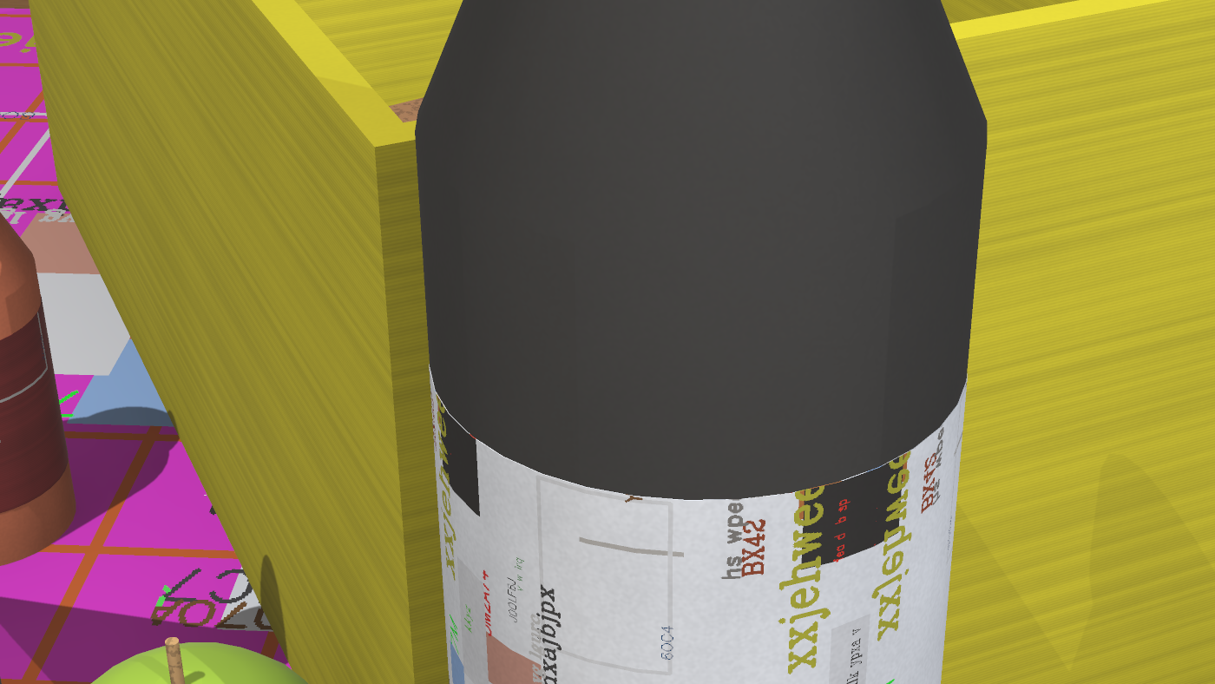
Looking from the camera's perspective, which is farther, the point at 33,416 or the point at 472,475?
the point at 33,416

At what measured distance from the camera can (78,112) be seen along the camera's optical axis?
0.604 meters

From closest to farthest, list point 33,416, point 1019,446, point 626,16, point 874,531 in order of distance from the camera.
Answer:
point 626,16 < point 874,531 < point 1019,446 < point 33,416

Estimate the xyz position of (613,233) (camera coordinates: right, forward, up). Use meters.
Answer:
(0.001, 0.242, 0.013)

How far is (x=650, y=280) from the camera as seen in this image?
9.60 inches

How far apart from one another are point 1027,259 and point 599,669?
0.442 ft

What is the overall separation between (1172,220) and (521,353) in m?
0.170

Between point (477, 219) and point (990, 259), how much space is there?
14.0cm

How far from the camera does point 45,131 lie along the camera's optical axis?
0.734 meters

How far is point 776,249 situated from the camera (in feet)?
0.793

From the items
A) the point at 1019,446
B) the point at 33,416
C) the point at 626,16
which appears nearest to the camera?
the point at 626,16

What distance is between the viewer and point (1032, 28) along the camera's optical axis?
0.345 m

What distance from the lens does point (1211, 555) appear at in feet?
1.404

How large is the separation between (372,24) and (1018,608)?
37.3cm

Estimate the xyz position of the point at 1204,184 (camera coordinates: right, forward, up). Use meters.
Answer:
(0.110, 0.378, 0.029)

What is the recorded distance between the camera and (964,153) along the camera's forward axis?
25.7 cm

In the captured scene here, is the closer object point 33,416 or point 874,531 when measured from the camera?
point 874,531

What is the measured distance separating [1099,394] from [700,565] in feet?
0.505

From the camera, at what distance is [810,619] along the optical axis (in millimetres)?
271

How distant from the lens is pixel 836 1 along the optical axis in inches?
9.50

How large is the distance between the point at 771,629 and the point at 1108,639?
179mm

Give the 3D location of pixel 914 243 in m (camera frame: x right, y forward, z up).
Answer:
(0.038, 0.251, 0.012)
